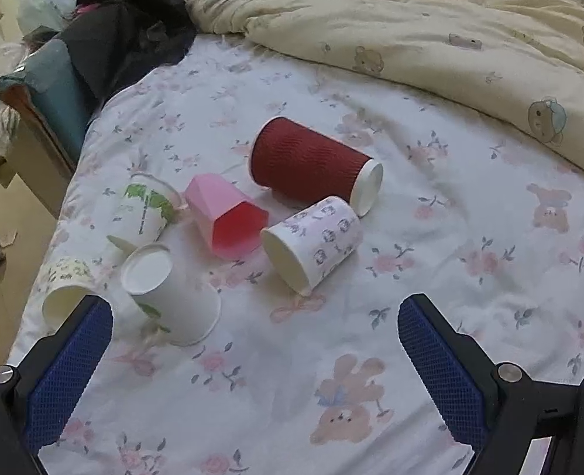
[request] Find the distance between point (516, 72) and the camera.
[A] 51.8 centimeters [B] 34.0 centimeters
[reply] [B] 34.0 centimeters
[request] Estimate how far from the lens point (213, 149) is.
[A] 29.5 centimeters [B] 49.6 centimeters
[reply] [B] 49.6 centimeters
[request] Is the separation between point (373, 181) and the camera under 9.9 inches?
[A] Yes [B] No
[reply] [B] No
